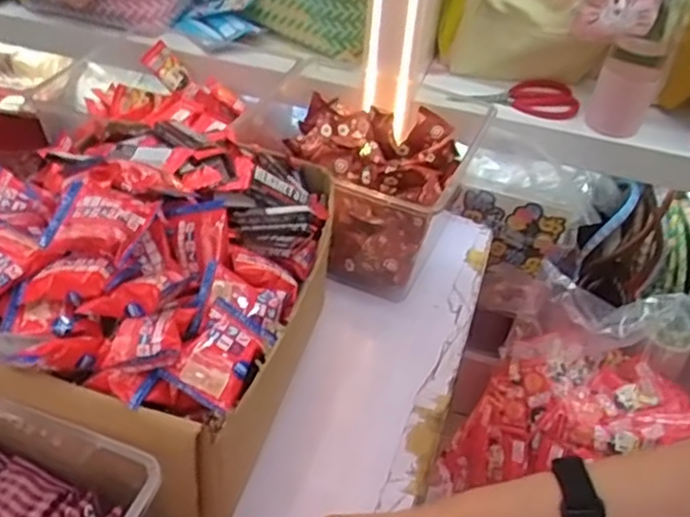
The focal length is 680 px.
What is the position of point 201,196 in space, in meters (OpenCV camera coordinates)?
(-0.118, -0.052, 0.567)

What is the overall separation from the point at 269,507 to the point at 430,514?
17.0 centimetres

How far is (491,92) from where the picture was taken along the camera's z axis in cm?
92.8

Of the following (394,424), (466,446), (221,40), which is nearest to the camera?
(394,424)

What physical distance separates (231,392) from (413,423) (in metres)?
0.247

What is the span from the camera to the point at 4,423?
0.481 metres

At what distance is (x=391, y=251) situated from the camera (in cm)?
73.5

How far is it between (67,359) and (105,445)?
6.2 cm

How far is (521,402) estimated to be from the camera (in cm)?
98.6

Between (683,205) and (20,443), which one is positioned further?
(683,205)

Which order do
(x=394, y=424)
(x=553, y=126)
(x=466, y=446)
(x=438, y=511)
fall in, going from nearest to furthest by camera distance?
(x=438, y=511) → (x=394, y=424) → (x=553, y=126) → (x=466, y=446)

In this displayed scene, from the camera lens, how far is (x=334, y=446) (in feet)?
2.073

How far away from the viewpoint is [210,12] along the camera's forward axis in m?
0.996

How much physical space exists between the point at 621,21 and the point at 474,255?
0.324 metres

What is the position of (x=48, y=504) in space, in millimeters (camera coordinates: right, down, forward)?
(-198, 165, 458)

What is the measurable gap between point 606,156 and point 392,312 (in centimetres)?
34.0

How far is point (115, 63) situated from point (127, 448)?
0.768 metres

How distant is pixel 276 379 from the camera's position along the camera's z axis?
742 millimetres

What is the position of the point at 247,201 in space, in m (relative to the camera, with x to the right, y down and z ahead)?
(-0.084, -0.048, 0.587)

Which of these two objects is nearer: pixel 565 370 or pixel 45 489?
pixel 45 489

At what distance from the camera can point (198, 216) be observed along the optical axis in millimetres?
515

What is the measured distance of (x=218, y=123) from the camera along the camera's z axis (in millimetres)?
883

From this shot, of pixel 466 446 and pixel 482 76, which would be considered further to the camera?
pixel 466 446
